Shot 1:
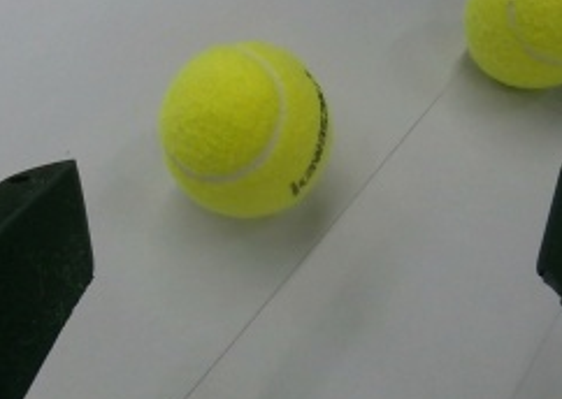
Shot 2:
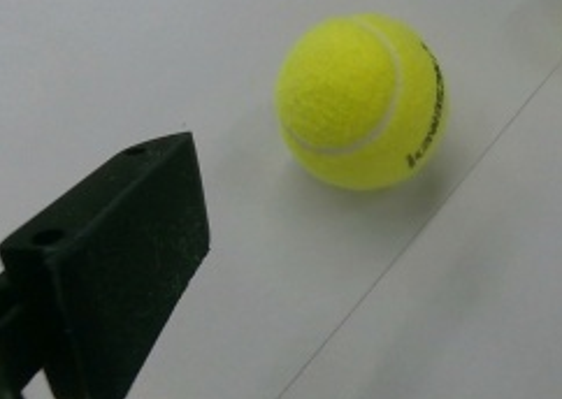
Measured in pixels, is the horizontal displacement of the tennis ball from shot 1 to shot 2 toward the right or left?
right
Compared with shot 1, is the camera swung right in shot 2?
no
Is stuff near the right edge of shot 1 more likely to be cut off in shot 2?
yes
